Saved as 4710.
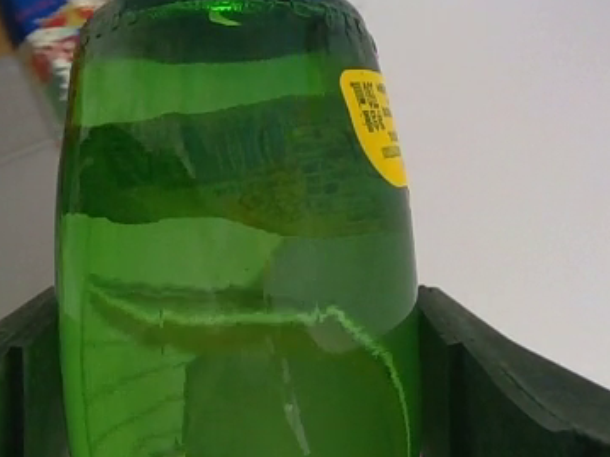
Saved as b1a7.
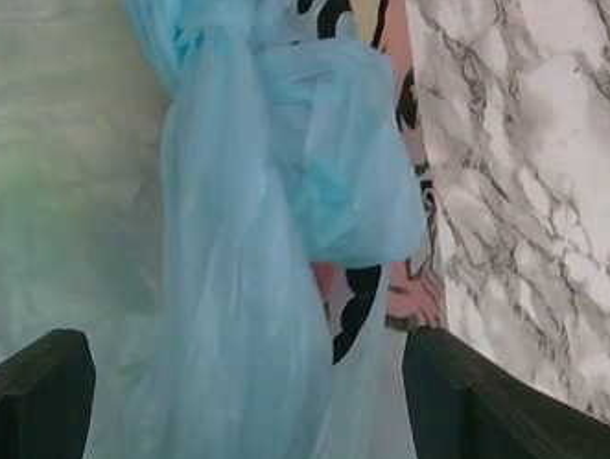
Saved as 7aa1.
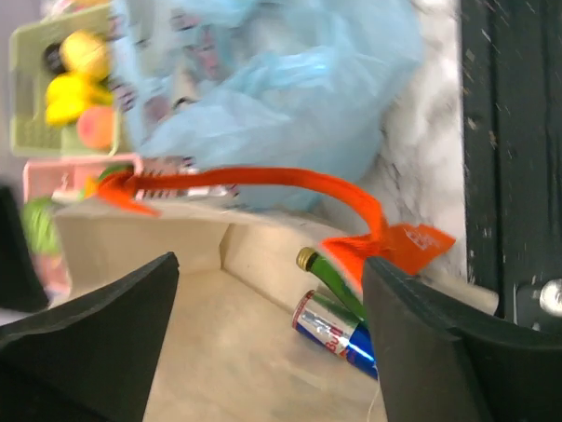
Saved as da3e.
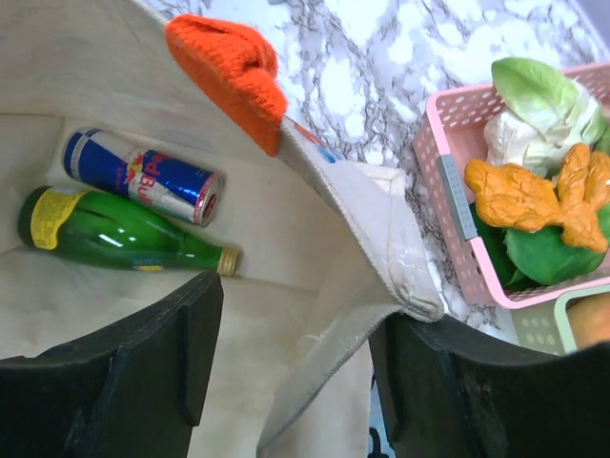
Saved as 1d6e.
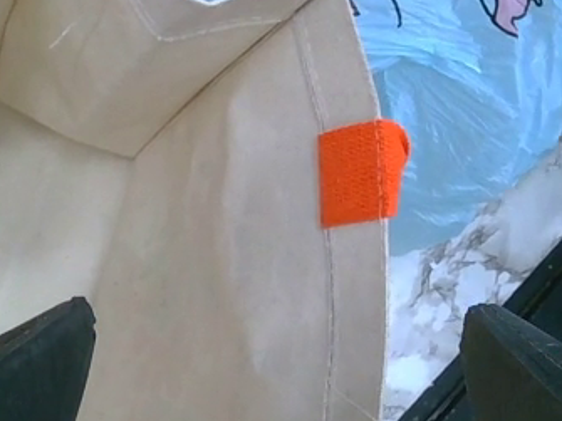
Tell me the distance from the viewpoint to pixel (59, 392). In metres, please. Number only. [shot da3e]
0.051
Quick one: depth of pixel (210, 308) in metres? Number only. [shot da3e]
0.127
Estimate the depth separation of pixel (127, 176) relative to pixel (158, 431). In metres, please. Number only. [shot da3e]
0.248
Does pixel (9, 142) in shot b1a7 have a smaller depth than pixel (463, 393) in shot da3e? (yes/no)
No.
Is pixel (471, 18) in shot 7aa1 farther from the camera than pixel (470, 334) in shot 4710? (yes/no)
Yes.
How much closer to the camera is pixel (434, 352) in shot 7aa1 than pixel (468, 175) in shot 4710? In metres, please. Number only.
0.474
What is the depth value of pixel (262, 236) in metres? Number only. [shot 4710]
0.102
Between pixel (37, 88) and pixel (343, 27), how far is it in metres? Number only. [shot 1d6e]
0.186
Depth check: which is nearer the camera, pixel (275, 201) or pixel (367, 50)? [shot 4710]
pixel (275, 201)
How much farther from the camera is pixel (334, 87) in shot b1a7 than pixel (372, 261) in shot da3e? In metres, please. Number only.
0.061
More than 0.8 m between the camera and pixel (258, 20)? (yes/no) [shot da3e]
No.
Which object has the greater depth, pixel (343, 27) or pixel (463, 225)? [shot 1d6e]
pixel (463, 225)
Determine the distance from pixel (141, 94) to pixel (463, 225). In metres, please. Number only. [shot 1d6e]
0.234
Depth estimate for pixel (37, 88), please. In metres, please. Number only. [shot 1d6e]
0.358
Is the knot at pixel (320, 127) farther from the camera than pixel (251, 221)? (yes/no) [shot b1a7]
Yes.
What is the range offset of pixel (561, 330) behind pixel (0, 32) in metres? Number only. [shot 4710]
0.136
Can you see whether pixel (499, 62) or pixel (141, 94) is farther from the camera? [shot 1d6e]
pixel (499, 62)
